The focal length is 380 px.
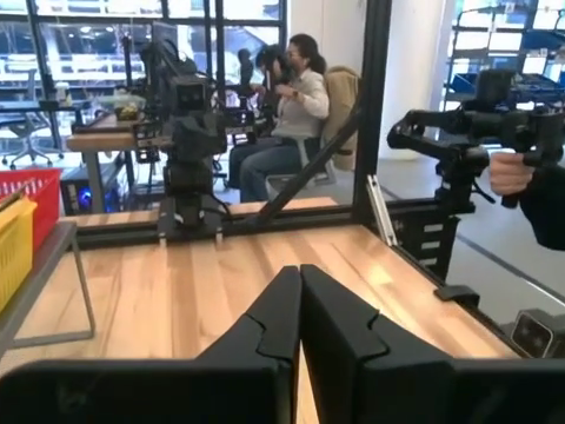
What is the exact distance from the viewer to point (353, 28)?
388.3cm

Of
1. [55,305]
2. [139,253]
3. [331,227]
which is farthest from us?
[331,227]

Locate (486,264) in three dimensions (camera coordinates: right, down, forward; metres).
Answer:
(1.289, 0.332, 2.446)

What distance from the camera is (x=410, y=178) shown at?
378.5 cm

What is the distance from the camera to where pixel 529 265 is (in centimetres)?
243.4

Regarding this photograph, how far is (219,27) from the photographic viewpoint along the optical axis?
3585mm

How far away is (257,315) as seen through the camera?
73mm

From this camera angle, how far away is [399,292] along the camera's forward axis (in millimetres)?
580

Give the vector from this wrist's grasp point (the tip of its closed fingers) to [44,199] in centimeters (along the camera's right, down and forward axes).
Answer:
(-23.6, -3.2, 24.7)

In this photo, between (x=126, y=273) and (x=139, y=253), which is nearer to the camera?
(x=126, y=273)

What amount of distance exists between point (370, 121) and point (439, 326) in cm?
41.0

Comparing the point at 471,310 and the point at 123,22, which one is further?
the point at 123,22

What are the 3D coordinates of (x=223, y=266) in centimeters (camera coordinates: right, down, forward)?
(-10.2, 9.4, 64.7)

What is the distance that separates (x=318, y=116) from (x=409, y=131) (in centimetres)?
131.9

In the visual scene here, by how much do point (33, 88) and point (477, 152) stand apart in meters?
3.920

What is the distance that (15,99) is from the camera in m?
3.448

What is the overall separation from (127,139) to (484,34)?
4.200 m

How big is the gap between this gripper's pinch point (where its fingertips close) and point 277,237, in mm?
658

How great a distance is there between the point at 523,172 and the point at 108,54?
3.716m

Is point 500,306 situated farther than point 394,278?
Yes

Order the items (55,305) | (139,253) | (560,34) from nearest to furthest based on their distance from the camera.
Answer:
(55,305), (139,253), (560,34)

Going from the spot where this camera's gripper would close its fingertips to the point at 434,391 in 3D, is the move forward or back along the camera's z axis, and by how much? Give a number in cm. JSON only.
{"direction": "back", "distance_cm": 7.1}

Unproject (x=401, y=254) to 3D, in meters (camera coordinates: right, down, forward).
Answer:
(0.216, 0.078, 0.699)

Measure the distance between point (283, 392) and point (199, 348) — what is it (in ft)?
1.500

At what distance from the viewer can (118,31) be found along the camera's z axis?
11.138ft

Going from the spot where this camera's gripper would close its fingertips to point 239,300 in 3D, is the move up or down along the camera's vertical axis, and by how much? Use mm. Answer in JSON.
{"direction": "down", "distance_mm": 109}

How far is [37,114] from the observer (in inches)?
140.99
